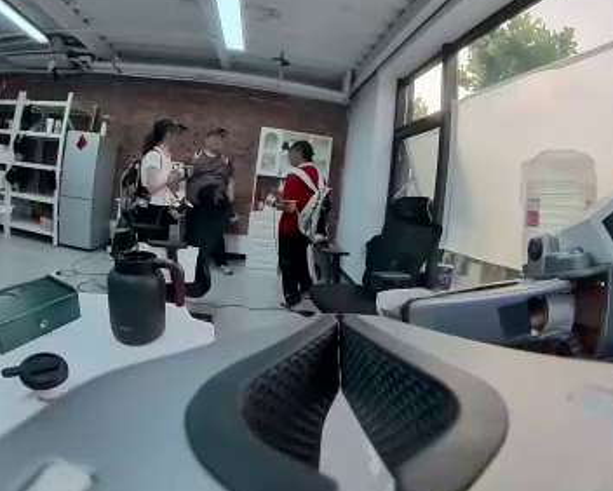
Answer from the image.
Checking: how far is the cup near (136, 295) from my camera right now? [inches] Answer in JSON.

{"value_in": 21.1}

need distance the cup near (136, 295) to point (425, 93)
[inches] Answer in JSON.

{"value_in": 111.7}

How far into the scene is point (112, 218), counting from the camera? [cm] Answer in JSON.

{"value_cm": 326.7}

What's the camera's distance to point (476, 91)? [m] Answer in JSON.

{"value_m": 1.552}

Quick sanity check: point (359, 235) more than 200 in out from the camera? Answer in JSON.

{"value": false}

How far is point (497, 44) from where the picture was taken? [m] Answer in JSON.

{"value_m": 1.249}

